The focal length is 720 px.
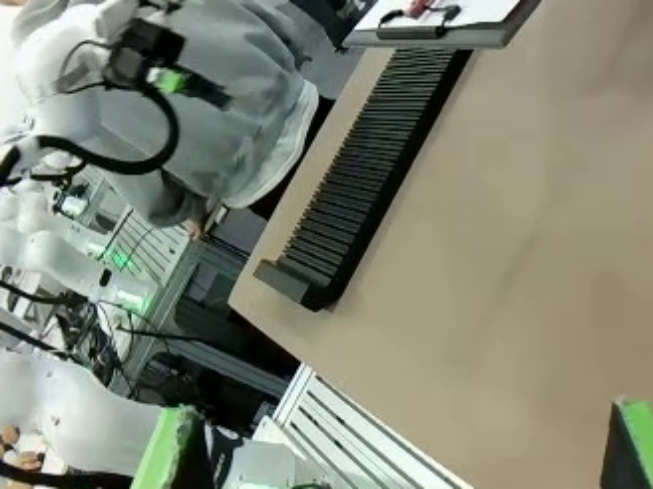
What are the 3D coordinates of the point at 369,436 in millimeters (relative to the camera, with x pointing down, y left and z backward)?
(273, -58, -992)

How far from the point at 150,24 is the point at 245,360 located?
1.429 meters

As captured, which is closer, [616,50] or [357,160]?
[616,50]

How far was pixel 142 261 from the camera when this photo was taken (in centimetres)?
222.4

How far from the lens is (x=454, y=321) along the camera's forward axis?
736mm

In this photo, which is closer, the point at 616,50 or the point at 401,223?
the point at 616,50

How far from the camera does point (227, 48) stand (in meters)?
1.577

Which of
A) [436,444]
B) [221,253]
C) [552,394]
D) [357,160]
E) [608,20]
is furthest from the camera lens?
[221,253]

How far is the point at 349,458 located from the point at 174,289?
1.112 m

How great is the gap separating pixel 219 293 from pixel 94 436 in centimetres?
125.9

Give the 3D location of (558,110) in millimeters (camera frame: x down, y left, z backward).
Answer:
(-147, -254, -748)

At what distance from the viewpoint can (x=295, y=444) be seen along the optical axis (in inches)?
44.25

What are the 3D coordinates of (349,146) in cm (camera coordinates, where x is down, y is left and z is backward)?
(-14.7, -3.4, -106.5)

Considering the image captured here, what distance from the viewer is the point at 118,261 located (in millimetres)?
2221

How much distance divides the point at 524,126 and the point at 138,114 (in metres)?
0.993

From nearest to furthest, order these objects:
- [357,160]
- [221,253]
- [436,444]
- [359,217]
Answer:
[436,444] < [359,217] < [357,160] < [221,253]

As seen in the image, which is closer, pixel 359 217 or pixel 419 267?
pixel 419 267

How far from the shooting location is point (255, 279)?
45.99 inches

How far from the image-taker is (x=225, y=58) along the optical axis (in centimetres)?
157.7

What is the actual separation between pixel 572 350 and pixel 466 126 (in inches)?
14.99

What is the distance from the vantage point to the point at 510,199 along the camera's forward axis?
2.458 feet

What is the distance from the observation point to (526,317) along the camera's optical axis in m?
0.653

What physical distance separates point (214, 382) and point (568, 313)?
2.116 m
